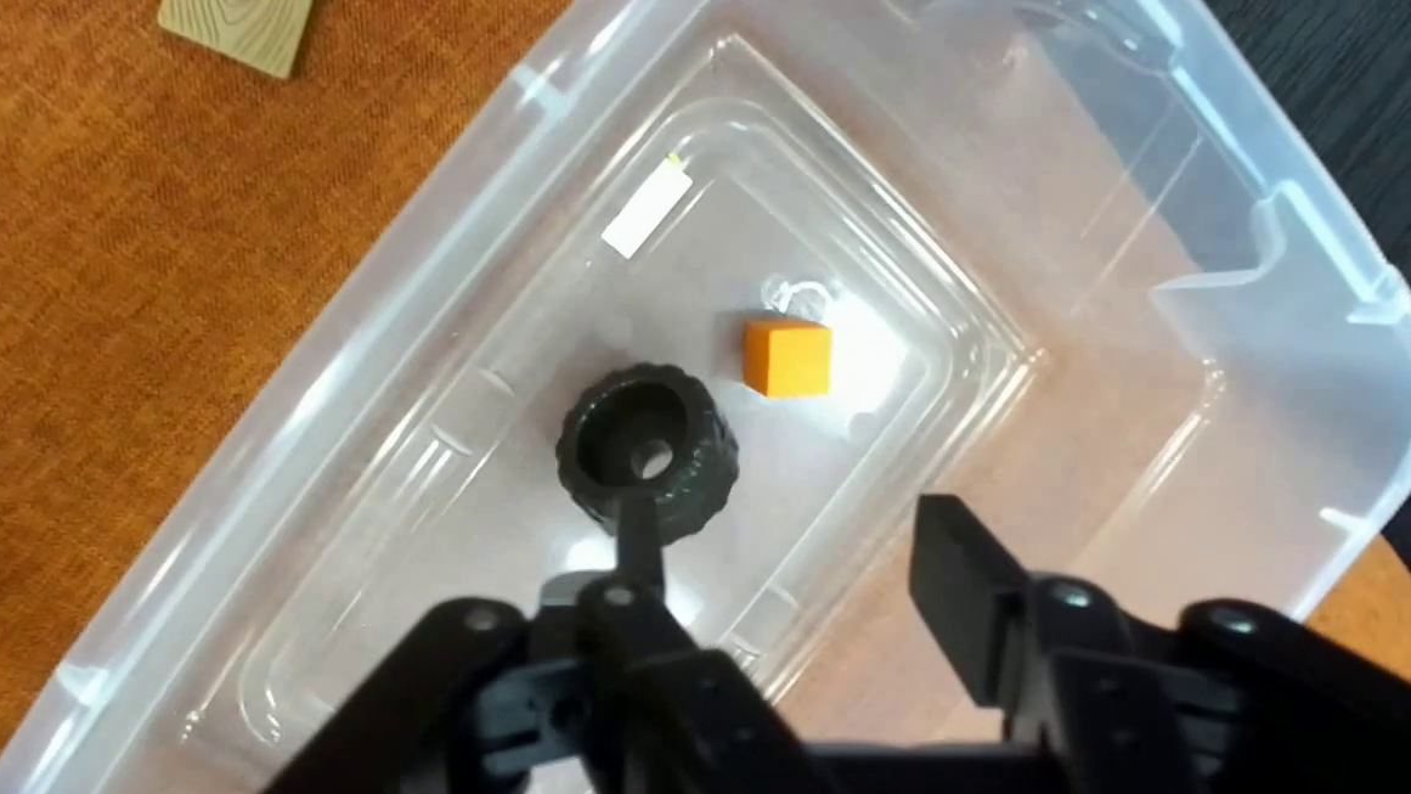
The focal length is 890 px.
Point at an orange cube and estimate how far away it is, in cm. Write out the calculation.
Location: (788, 365)
Opposite edges: (743, 356), (831, 361)
Span in pixels = √((831 − 743)² + (361 − 356)²) = 88 px
Actual span ≈ 3.2 cm
Depth = focal length × actual span / span in pixels = 890 × 3.2 / 88 = 32.4 cm
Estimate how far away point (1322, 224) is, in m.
0.228
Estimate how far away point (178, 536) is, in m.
0.219
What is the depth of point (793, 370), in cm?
32.7
